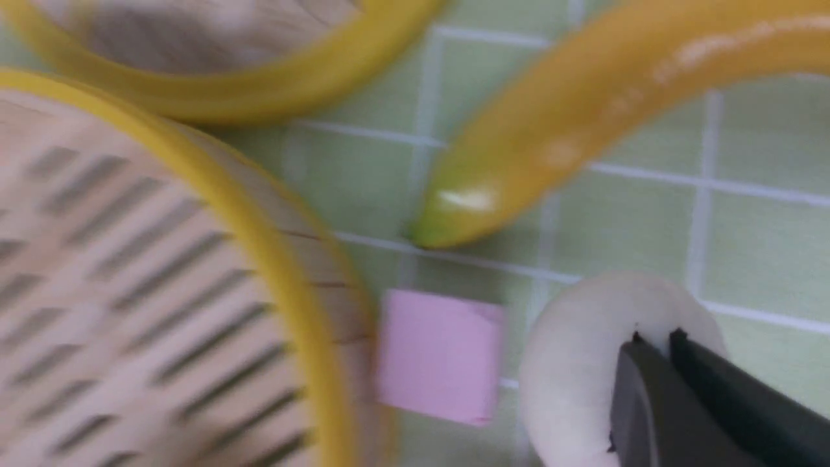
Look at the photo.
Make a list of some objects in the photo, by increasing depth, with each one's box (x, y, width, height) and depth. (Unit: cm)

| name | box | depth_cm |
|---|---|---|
| yellow banana | [410, 0, 420, 248] | 16.9 |
| pink block | [377, 290, 126, 136] | 17.4 |
| round woven basket | [0, 70, 389, 397] | 20.1 |
| round woven basket | [0, 0, 446, 125] | 20.9 |

